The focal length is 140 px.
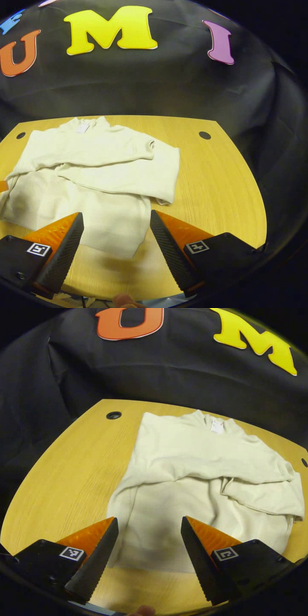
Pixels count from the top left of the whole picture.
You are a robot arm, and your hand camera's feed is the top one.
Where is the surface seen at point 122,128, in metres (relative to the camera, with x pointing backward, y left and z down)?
(-0.518, 0.119, -0.113)

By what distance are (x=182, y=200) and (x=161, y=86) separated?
0.52m

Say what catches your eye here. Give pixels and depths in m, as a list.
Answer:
- garment (94, 179): 0.321 m
- table (217, 184): 0.394 m

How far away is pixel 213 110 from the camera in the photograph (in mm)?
667

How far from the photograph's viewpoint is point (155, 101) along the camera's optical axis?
2.024 feet

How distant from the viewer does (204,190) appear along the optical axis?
0.37 meters

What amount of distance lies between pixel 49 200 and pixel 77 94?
551mm

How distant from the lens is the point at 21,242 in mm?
40

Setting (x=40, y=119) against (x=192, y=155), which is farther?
(x=40, y=119)

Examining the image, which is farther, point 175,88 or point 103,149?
point 175,88

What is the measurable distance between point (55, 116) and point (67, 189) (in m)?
0.56

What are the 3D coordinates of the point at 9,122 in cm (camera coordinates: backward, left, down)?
(-50.7, 92.5, -26.8)

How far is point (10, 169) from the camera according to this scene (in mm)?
287

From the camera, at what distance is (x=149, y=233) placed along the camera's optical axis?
262 mm

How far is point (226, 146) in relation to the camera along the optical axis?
0.56 m

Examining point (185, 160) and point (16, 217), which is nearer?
point (16, 217)

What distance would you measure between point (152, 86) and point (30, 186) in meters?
0.64

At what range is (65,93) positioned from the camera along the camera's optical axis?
501mm
